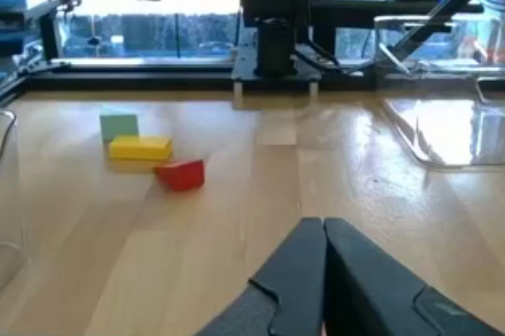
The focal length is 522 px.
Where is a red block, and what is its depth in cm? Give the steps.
Position in the image: (179, 174)
Edge pixels: (157, 180), (205, 173)
Apparent size = sqrt((205 - 157)**2 + (180 - 173)**2) = 49 px
Physical size ~ 4.6 cm
Distance = focal length * physical size / apparent size = 522 * 4.6 / 49 = 49.0 cm
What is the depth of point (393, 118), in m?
0.681
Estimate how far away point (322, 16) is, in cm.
114.2
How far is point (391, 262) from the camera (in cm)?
8.0
